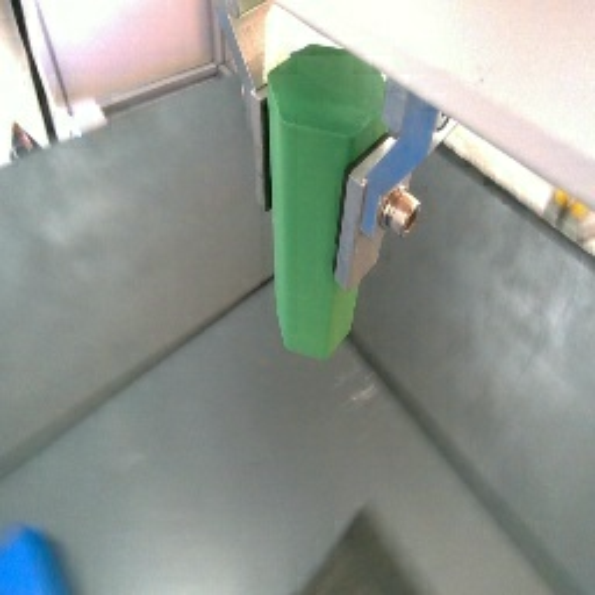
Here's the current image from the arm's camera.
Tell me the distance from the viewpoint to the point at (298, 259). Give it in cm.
~16.1 cm

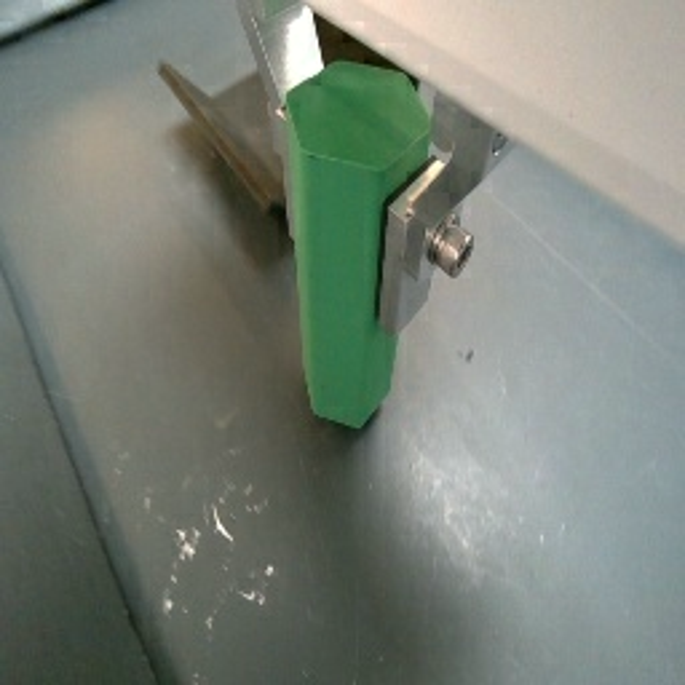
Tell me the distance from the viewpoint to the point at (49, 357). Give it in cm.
~21.1 cm

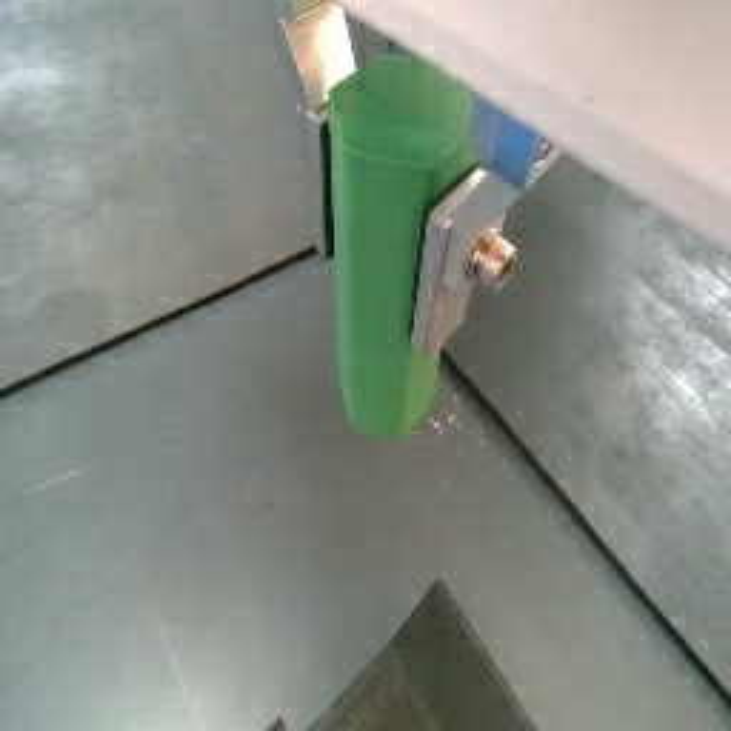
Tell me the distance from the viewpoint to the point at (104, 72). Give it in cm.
~32.0 cm

